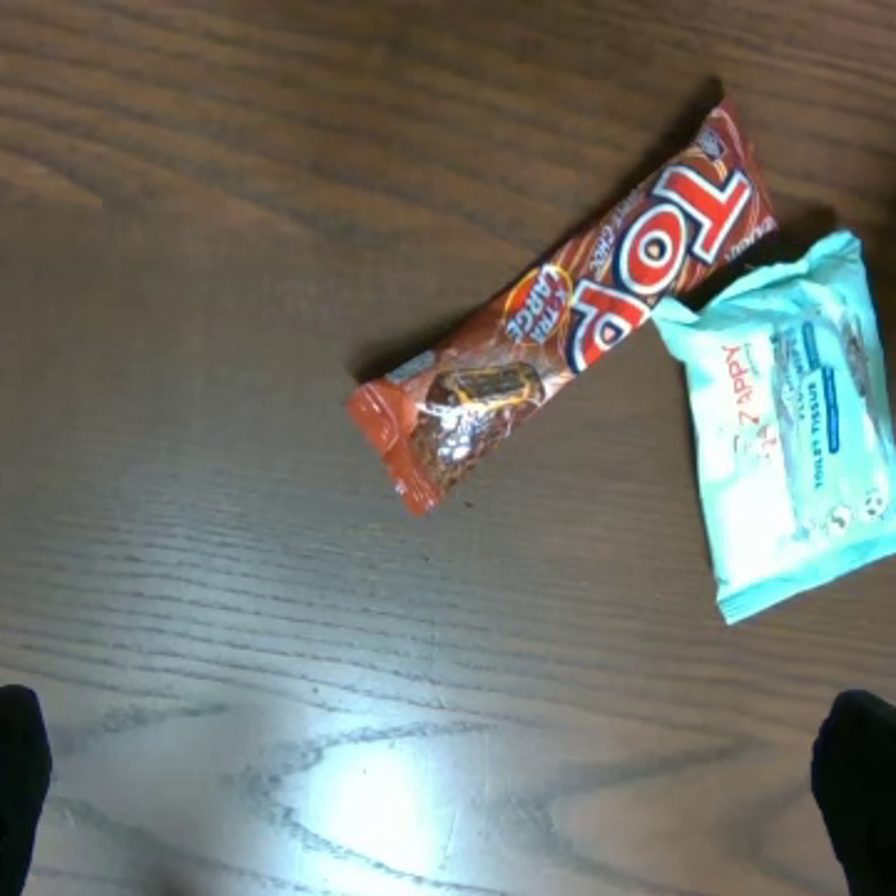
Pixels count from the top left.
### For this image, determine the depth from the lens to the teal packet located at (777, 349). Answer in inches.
Seen from the camera, the teal packet lies at a depth of 11.0 inches.

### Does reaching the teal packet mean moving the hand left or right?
Relative to the gripper, the teal packet is on the right.

